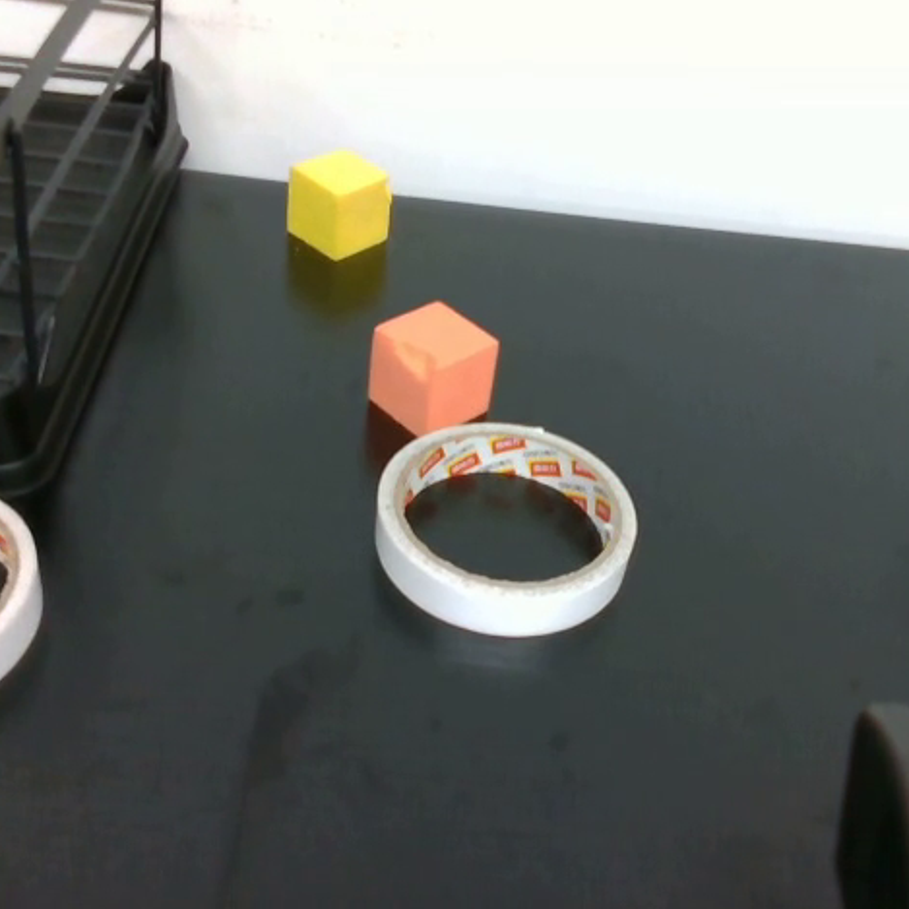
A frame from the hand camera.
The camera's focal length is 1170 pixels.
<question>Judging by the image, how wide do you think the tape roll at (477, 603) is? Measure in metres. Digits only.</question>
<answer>0.104</answer>
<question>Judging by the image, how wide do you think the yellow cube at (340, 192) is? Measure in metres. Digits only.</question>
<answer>0.051</answer>
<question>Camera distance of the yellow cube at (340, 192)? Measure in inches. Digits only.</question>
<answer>23.4</answer>
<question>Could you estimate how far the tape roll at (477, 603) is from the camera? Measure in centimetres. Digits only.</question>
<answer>43.0</answer>
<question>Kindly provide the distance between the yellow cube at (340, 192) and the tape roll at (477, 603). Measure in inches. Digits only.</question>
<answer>10.3</answer>
